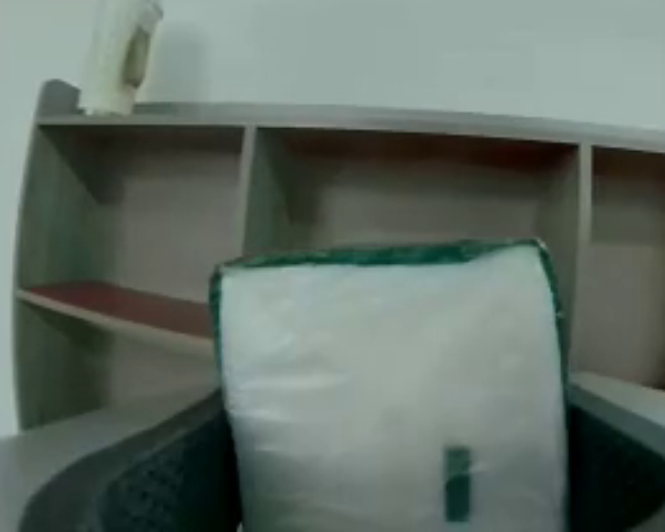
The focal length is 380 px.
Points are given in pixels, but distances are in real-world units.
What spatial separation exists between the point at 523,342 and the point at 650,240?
472 mm

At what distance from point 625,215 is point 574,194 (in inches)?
6.55

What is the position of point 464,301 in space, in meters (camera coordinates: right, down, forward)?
(0.028, 0.008, 0.079)

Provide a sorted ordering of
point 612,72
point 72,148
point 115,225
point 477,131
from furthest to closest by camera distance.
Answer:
point 115,225 → point 72,148 → point 612,72 → point 477,131

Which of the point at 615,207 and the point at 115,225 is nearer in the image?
the point at 615,207

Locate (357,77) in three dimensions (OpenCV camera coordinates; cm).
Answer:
(2.9, -23.7, 44.5)

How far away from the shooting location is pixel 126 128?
0.397 meters

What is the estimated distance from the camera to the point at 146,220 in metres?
0.513

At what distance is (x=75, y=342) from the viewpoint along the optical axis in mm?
523

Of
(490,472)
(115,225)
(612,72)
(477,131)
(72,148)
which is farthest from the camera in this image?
(115,225)

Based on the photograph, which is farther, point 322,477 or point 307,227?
point 307,227

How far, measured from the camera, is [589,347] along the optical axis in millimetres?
412

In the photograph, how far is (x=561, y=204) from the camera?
33.3cm

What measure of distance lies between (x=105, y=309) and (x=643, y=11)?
798mm

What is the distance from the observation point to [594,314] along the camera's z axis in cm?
40.8

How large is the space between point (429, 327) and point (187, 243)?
47.3cm

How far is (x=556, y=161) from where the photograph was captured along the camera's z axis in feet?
1.138

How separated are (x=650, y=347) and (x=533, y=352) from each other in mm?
485

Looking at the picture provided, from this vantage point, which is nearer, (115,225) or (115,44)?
(115,44)

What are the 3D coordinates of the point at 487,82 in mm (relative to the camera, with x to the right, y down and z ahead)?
(191, -225, 414)

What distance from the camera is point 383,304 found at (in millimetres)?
82

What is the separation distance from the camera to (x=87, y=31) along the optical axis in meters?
0.527

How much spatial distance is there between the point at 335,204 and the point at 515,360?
1.329ft
